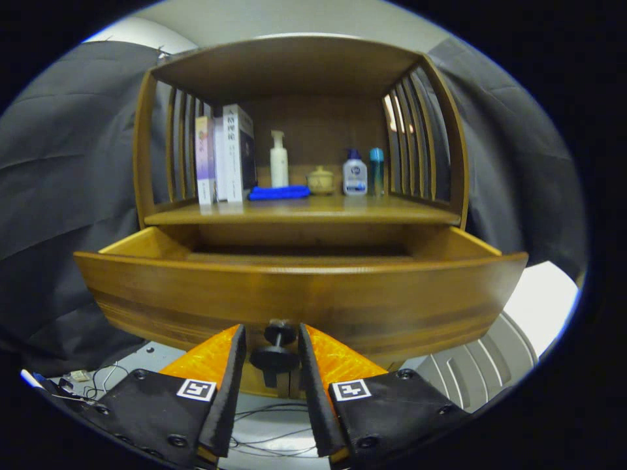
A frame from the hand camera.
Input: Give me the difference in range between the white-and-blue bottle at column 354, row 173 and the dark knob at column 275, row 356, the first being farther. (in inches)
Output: 15.6 inches
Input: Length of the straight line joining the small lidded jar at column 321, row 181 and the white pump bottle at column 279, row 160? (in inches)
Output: 4.5 inches
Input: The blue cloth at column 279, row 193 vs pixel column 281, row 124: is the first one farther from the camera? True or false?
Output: false
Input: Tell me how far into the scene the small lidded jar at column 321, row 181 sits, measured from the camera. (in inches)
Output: 20.0 inches
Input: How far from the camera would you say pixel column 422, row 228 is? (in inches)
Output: 14.5 inches
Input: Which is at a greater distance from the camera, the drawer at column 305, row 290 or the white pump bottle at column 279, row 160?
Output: the white pump bottle
